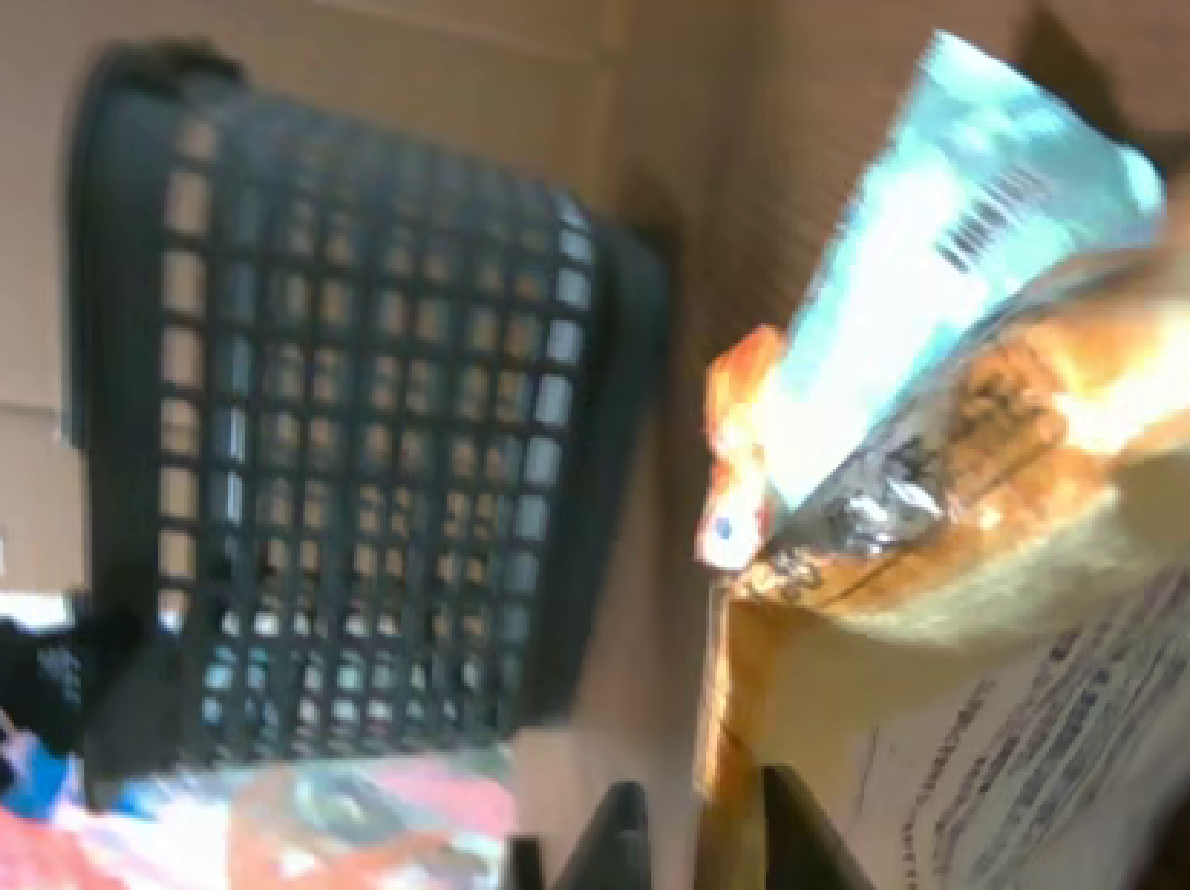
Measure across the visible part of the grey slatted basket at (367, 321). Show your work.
True size ≈ 27.6 cm
Edges: (67, 413), (638, 413)
Size in pixels = 638 − 67 = 571 px
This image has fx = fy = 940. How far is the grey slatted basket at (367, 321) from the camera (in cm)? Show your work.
Distance from the camera = focal length × true size ÷ size in pixels = 940 × 27.6 ÷ 571 = 45.4 cm
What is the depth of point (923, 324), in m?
0.197
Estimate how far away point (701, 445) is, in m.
0.422
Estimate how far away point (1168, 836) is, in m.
0.157
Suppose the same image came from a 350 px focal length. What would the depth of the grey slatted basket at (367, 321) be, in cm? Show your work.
Distance from the camera = focal length × true size ÷ size in pixels = 350 × 27.6 ÷ 571 = 16.9 cm
